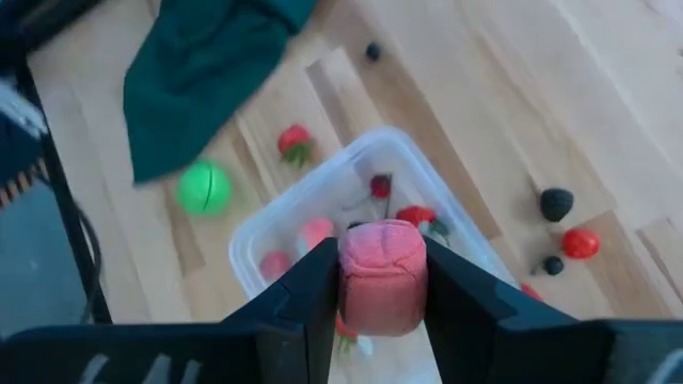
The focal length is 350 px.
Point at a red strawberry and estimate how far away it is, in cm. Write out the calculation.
Position in the image: (295, 142)
Edges: (283, 131), (307, 159)
Span in pixels = √((307 − 283)² + (159 − 131)²) = 37 px
Physical span ≈ 3.4 cm
Distance from the camera = focal length × physical span ÷ span in pixels = 350 × 3.4 ÷ 37 = 32.2 cm
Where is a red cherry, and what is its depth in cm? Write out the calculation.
Position in the image: (580, 240)
Edges: (581, 228), (581, 258)
Span in pixels = 258 − 228 = 30 px
Physical span ≈ 2.3 cm
Distance from the camera = focal length × physical span ÷ span in pixels = 350 × 2.3 ÷ 30 = 26.8 cm
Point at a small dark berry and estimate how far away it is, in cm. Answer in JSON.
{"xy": [374, 51], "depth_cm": 32.6}
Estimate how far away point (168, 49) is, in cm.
36.1
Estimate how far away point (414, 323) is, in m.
0.093
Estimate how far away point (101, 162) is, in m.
0.396
